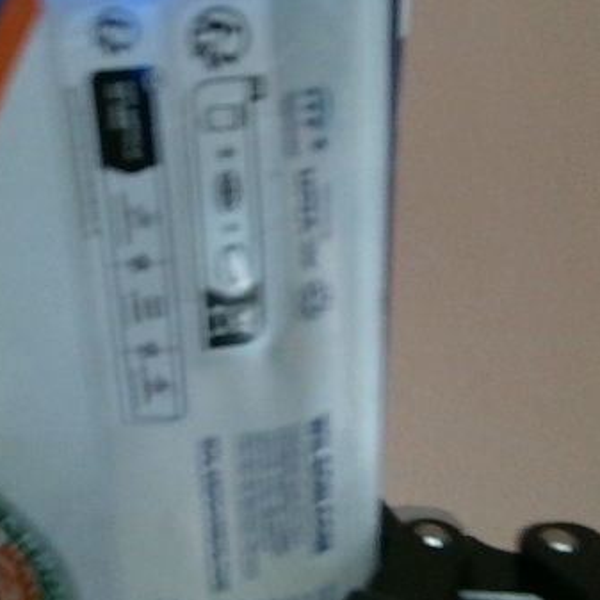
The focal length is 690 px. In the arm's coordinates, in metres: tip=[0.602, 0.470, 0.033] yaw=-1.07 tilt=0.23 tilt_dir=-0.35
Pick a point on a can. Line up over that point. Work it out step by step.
Can: at (171, 232)
Where the gripper would land: (203, 467)
Offset right in the picture ~ -0.013 m
Offset up in the picture ~ 0.055 m
Picture right, in the arm's axes = (cos(yaw), sin(yaw)) = (cos(-1.07), sin(-1.07)) = (0.480, -0.877)
Picture up, in the arm's axes = (-sin(yaw), cos(yaw)) = (0.877, 0.480)
Move = offset right * picture right + offset up * picture up = -0.013 * (0.480, -0.877) + 0.055 * (0.877, 0.480) = (0.042, 0.038) m
New position = tip + move = (0.602, 0.470) + (0.042, 0.038) = (0.644, 0.508) m
Length of the move = sqrt(0.042**2 + 0.038**2) = 0.057 m
Lined up already (within 0.02 m)? 0.057 >= 0.02, so no
